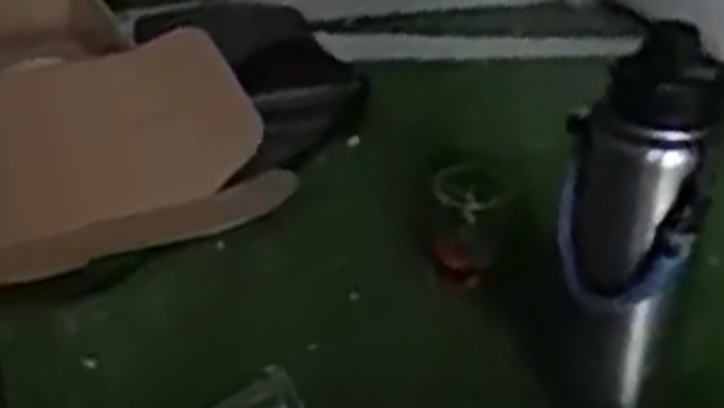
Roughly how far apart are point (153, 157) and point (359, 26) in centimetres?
28.5

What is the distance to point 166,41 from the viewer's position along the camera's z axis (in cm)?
119.8

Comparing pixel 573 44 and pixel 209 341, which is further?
pixel 573 44

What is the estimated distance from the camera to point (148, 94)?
123.5 cm

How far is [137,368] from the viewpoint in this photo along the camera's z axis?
871 millimetres

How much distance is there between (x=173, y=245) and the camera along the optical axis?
3.305ft

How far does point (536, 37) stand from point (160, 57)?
0.485 meters

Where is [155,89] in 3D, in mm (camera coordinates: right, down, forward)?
(-203, -113, 1238)

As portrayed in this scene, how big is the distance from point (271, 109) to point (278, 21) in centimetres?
22.9

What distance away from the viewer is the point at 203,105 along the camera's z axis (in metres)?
1.279

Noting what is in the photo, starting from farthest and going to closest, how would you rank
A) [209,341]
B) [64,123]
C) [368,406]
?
1. [64,123]
2. [209,341]
3. [368,406]

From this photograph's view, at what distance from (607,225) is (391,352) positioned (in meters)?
0.156

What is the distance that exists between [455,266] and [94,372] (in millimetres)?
280

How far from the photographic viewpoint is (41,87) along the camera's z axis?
1.176 m

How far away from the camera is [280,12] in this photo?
54.15 inches

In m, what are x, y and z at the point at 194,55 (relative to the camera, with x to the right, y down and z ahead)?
(-0.162, -0.144, 1.218)

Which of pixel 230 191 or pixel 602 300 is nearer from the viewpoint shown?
pixel 602 300

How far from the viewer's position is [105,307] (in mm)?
936

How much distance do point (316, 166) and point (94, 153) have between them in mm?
309

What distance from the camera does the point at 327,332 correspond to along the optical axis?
89.6 centimetres

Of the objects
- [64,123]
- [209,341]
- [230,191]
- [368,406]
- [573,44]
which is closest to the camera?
[368,406]

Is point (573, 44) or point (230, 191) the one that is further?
point (573, 44)

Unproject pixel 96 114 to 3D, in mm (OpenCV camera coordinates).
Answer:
(-262, -89, 1237)
